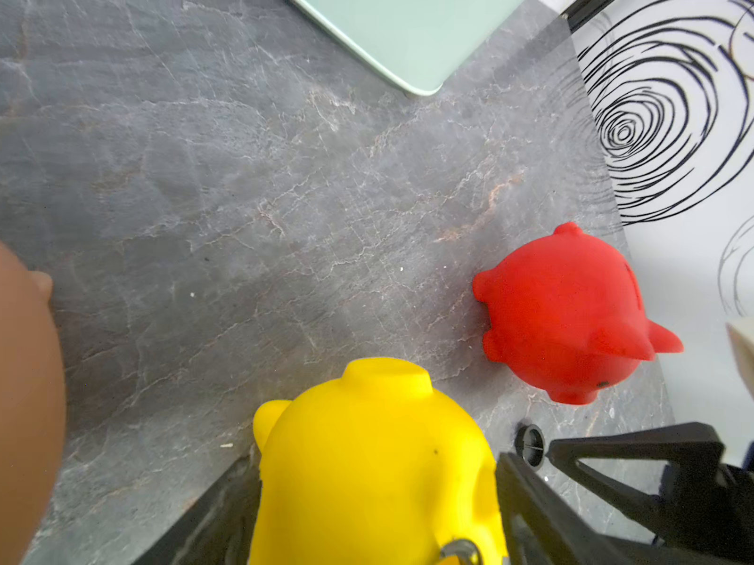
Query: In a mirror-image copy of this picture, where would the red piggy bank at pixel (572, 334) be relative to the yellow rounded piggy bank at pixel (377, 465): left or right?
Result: left
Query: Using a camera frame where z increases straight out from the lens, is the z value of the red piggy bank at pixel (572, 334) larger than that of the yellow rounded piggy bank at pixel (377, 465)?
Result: yes
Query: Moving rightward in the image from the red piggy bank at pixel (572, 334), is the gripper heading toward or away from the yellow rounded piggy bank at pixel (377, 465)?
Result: away from
